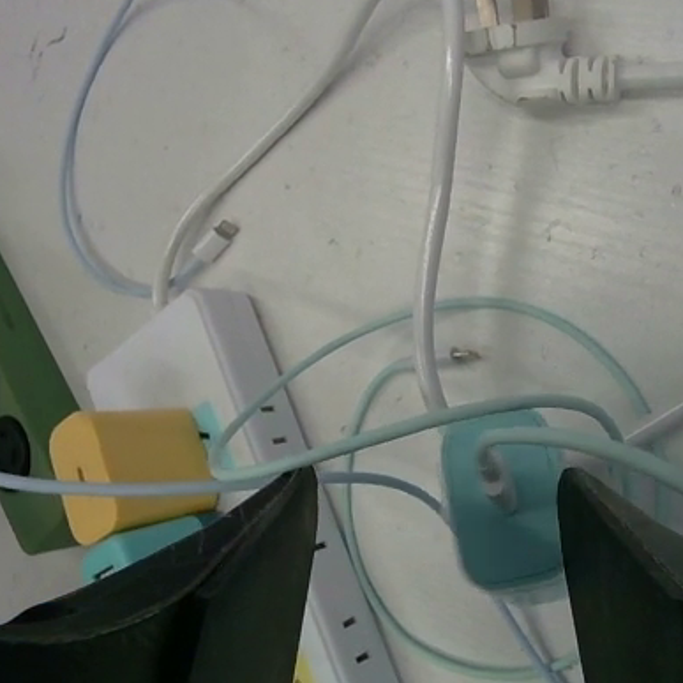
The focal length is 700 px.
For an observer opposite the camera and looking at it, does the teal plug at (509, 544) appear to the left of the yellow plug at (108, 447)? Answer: yes
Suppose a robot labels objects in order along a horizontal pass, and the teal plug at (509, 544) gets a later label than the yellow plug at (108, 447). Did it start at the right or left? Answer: left
